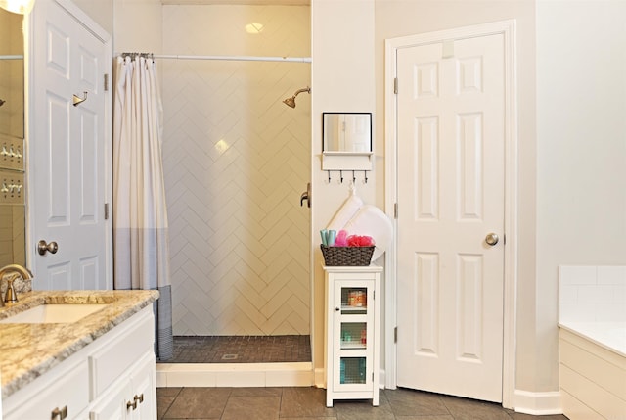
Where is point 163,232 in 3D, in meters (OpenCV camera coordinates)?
(-0.95, 0.14, 2.87)

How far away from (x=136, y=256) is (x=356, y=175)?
57.6 inches

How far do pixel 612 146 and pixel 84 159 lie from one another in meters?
2.91

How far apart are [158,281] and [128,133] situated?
940 mm

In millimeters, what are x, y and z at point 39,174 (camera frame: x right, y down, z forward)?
(-1290, -166, 2139)

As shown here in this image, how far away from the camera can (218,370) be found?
2.87 metres

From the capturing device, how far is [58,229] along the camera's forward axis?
90.2 inches

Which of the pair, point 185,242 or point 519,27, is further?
point 185,242

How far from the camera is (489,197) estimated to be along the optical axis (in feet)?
8.46

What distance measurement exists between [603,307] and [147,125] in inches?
112

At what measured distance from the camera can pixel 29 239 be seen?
2.07m

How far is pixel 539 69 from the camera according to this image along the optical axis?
248 cm

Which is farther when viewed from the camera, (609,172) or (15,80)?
(609,172)

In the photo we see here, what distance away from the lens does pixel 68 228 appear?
2389 millimetres

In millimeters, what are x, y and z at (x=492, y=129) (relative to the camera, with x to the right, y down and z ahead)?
(1019, -455, 2574)

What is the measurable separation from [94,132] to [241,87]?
4.61 feet

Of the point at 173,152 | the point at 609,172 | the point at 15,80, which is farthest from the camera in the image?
the point at 173,152

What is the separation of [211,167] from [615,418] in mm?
3065

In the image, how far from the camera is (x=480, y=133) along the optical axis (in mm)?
2609

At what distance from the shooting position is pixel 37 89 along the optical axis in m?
2.12

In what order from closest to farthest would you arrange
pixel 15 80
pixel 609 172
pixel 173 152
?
pixel 15 80 → pixel 609 172 → pixel 173 152

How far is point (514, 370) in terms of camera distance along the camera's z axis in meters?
2.53

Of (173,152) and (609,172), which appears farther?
(173,152)
